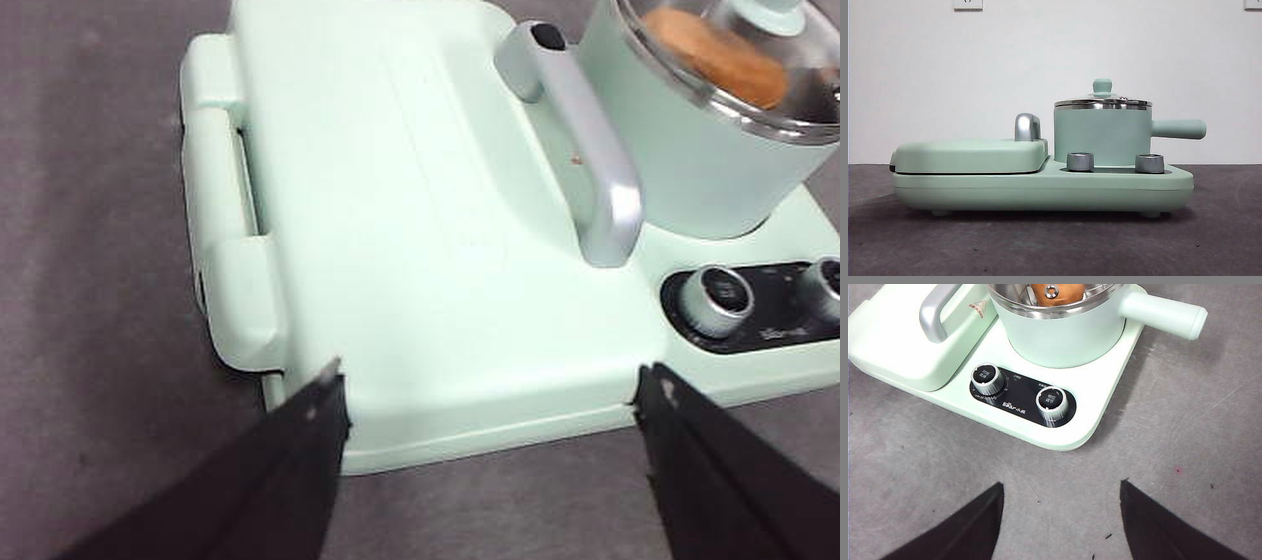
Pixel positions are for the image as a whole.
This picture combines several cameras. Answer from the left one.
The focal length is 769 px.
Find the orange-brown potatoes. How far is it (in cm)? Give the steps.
Pixel: (713, 53)
Edge pixels: (651, 12), (783, 96)
Size in pixels = √((783 - 651)² + (96 - 12)²) = 156 px
True size ≈ 8.4 cm
Distance = focal length × true size / size in pixels = 769 × 8.4 / 156 = 41.4 cm
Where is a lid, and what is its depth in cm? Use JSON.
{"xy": [739, 28], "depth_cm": 40.9}
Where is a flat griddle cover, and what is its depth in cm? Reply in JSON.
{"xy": [401, 188], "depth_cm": 34.2}
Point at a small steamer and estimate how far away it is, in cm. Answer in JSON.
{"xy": [688, 146], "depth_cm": 39.1}
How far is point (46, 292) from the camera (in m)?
0.35
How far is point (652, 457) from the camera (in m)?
0.11
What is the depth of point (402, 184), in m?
0.34
